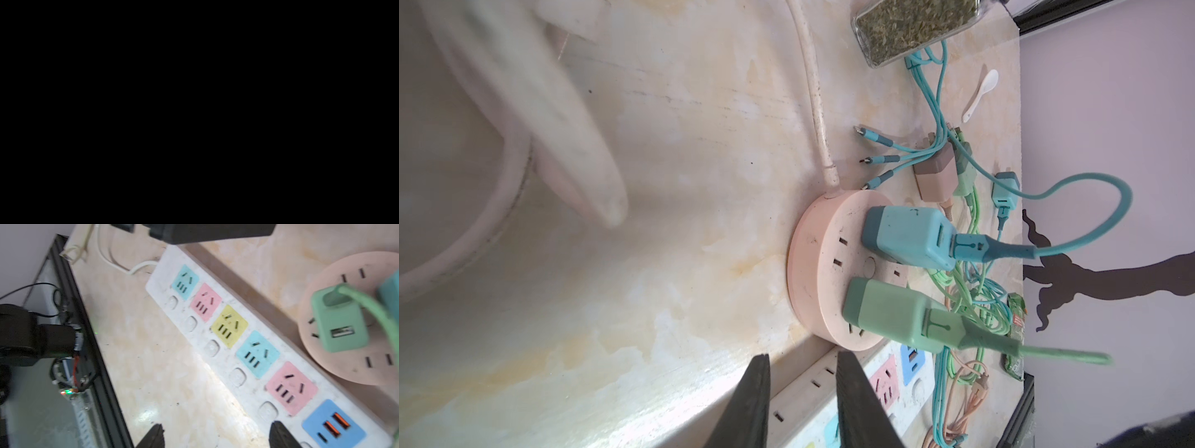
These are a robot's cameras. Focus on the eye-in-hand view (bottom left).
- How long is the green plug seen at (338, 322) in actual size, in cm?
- 3.9 centimetres, roughly.
